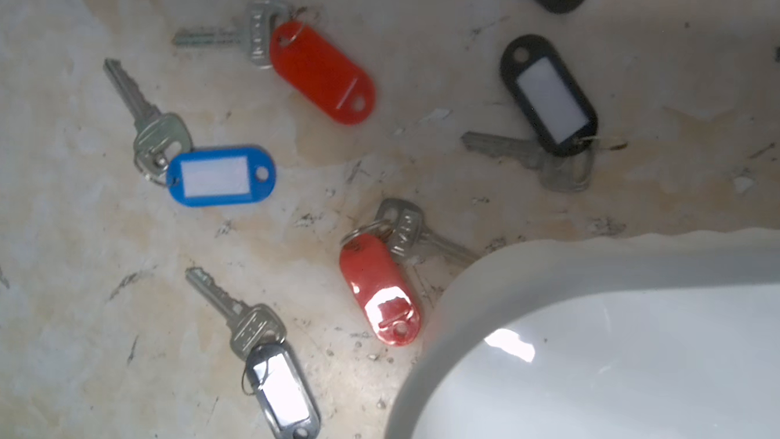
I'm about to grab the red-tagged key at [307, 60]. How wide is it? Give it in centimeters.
2.2
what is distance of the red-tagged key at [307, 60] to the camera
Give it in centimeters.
15.9
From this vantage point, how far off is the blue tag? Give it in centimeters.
16.9
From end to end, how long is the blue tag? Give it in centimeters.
4.9
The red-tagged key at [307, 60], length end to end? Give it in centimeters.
5.0
